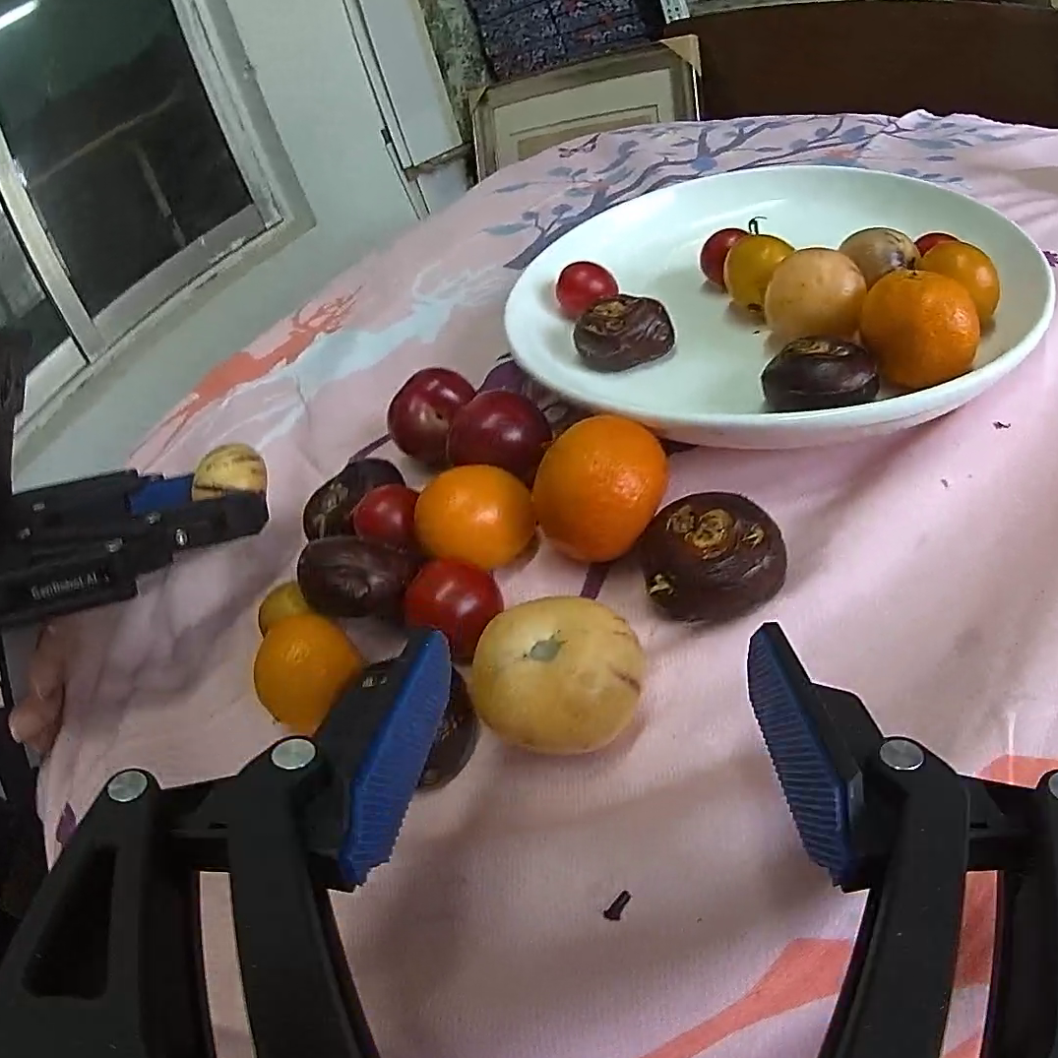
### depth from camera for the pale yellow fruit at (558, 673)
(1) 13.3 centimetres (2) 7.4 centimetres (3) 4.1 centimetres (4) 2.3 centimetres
1

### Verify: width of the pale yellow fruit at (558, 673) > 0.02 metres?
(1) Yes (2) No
1

